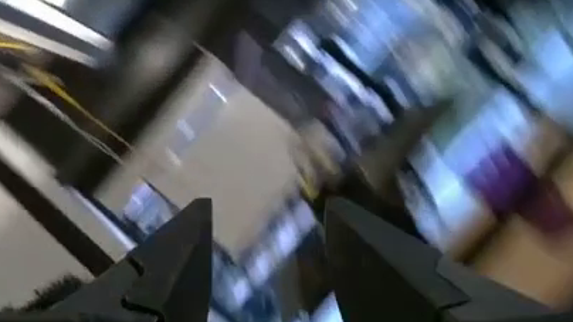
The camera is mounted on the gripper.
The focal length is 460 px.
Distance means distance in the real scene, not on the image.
The estimated distance from the spot at pixel <182, 57> to the spot at pixel <248, 108> is 0.4 m.
The depth of the spot at pixel <256, 31> is 2.3 m.
The spot at pixel <277, 142> is at a depth of 2.5 m.
